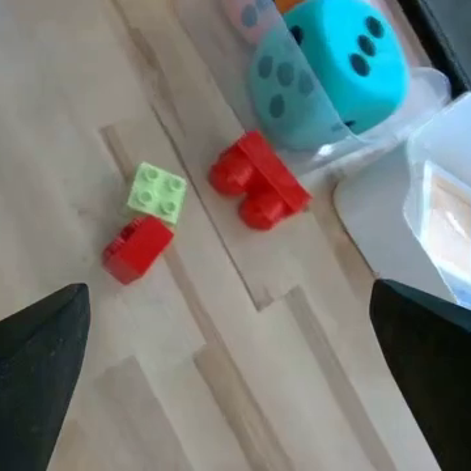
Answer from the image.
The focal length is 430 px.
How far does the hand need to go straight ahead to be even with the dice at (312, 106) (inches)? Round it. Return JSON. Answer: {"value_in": 7}
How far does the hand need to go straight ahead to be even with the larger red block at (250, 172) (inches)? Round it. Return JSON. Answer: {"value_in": 7}
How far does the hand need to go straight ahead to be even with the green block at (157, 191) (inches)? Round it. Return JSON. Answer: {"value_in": 6}
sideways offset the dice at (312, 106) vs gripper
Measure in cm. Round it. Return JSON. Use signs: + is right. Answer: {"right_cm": 6}
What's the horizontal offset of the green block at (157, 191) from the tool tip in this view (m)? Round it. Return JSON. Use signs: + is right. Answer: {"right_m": -0.04}
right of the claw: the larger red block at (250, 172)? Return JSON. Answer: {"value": true}
